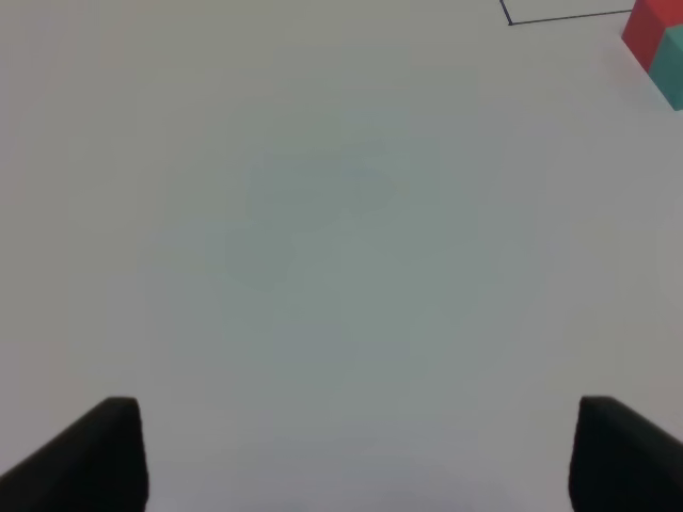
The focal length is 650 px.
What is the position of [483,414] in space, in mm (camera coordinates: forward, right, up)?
(324, 71, -80)

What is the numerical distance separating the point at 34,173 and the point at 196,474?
0.231 m

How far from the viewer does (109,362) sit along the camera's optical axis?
1.143ft

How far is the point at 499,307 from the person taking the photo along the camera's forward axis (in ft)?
1.168

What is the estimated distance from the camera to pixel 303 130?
0.434 metres

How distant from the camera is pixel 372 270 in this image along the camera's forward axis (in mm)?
373

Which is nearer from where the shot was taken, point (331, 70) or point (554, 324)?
point (554, 324)

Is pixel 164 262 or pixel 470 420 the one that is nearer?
pixel 470 420

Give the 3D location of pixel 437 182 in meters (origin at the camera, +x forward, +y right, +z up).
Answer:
(0.405, 0.060, 0.044)

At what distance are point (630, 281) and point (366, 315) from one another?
5.78 inches

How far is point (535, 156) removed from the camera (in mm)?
414

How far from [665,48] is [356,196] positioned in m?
0.228

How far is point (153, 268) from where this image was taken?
1.246 ft

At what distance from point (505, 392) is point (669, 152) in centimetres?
19.9

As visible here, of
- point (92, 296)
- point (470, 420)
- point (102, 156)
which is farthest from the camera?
point (102, 156)

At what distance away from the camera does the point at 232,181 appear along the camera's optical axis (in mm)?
413

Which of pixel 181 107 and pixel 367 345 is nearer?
pixel 367 345

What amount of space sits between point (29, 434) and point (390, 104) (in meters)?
0.294

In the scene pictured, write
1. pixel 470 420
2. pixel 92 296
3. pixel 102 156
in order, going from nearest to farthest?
pixel 470 420 < pixel 92 296 < pixel 102 156

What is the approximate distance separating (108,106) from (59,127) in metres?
0.035

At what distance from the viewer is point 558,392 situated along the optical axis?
0.329 m

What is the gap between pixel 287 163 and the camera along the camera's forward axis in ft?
1.374

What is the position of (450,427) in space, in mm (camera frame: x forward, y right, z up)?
(321, 54, -85)
